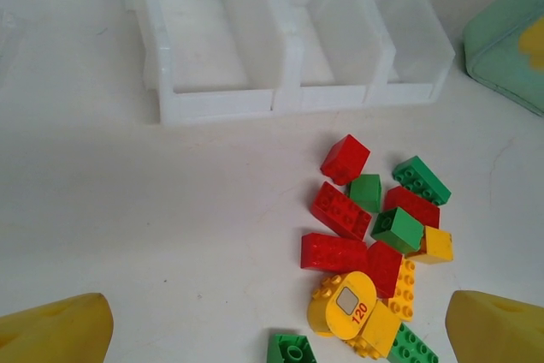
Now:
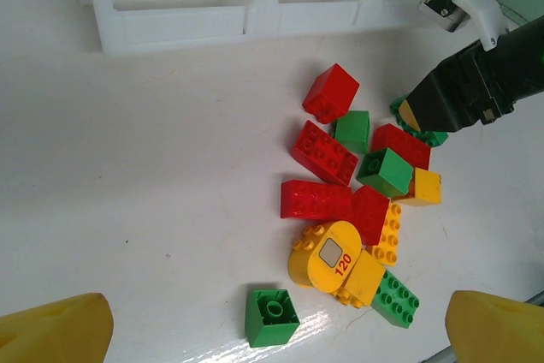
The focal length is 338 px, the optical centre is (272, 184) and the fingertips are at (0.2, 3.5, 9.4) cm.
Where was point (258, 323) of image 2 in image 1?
out of view
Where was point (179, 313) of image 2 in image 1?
[206, 352]
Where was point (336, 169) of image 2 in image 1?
[351, 224]
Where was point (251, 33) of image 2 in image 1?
[277, 110]
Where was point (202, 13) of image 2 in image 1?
[238, 94]
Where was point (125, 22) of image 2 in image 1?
[180, 102]
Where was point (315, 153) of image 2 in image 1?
[331, 210]
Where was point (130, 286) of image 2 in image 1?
[164, 322]
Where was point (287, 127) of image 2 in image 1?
[307, 187]
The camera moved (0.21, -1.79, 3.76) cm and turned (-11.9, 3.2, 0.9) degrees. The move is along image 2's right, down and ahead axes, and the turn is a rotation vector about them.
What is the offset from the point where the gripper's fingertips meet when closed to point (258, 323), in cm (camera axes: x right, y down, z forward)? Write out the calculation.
In image 1: out of view, so can't triangulate
Depth: about 24.3 cm
Right of the camera = (x - centre x) * depth / focal length = (258 - 272) * 24.3 / 338 = -1.0 cm
Down from the camera = (y - centre y) * depth / focal length = (323 - 184) * 24.3 / 338 = 10.0 cm
From the fingertips = (right, down, depth) - fingertips = (-1.0, 10.0, 24.3) - (0.2, 3.5, 9.4) = (-1.2, 6.5, 14.9) cm
Between the fingers? no
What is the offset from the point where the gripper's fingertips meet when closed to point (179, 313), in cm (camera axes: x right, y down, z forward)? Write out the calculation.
In image 1: (206, 352)
Lens distortion: small
Without the rotation = (206, 352) rotated by (11.9, -3.2, -0.9) degrees = (194, 274)
Shift in y = 274 - 313 = -39 px
Pixels from centre = 274 - 184 = 90 px
Depth = (focal length * move down - pixels from centre * move ahead) / shift = (338 * (-1.79) - 90 * 3.76) / (-39) = (-605.02 - 338.4) / (-39) = -943.42 / (-39) = 24.2 cm
Right of the camera = (x - centre x) * depth / focal length = (179 - 272) * 24.2 / 338 = -6.7 cm
Down from the camera = (y - centre y) * depth / focal length = (313 - 184) * 24.2 / 338 = 9.2 cm
From the fingertips = (right, down, depth) - fingertips = (-6.7, 9.2, 24.2) - (0.2, 3.5, 9.4) = (-6.9, 5.7, 14.8) cm
Between the fingers? no
